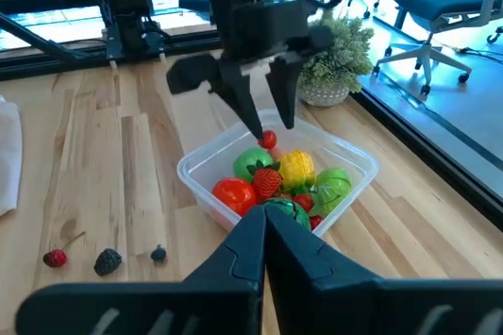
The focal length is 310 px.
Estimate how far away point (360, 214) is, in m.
0.367
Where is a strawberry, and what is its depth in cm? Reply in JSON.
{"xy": [266, 183], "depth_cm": 35.2}
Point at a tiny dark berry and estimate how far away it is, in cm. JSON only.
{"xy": [107, 264], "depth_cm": 31.4}
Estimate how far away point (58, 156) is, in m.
0.456
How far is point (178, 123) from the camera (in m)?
0.511
